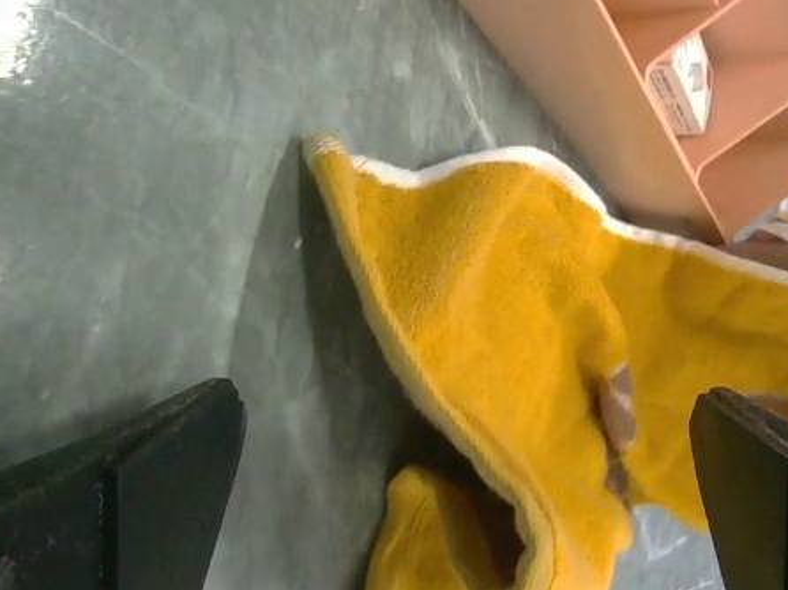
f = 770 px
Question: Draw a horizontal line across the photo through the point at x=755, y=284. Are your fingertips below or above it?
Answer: below

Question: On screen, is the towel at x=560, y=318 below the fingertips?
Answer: no

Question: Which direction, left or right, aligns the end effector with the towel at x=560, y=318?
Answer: right

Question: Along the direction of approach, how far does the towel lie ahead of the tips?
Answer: 10.9 cm

